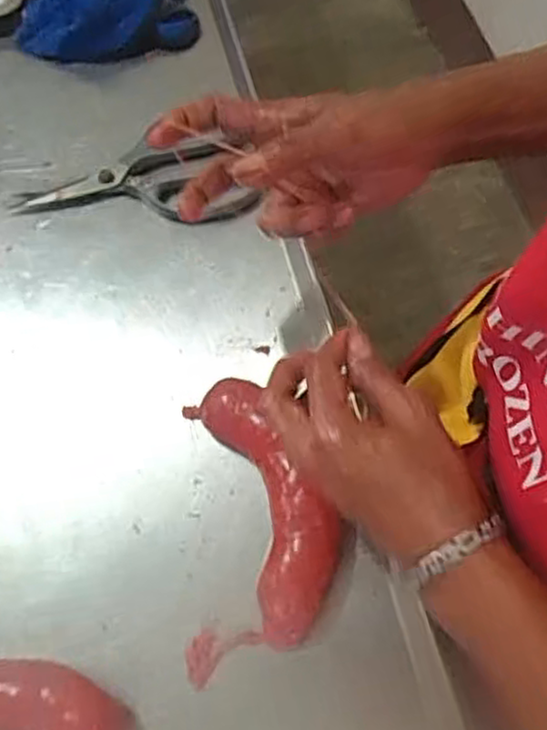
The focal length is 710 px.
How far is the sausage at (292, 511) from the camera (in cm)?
43.9
